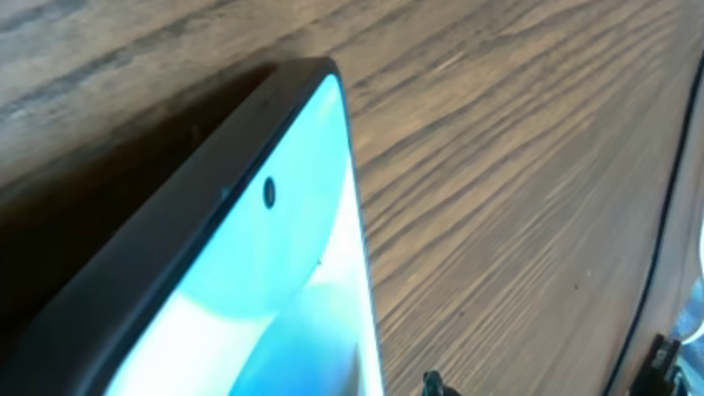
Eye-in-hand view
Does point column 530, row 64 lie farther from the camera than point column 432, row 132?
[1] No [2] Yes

2

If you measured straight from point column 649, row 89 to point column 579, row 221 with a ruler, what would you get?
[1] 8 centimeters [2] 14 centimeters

1

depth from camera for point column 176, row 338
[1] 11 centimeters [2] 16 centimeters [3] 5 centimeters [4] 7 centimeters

3

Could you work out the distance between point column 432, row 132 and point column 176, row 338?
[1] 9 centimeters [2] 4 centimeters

1

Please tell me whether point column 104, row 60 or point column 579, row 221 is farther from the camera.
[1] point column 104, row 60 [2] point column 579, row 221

2

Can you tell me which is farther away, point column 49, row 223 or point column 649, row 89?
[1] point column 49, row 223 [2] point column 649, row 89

2

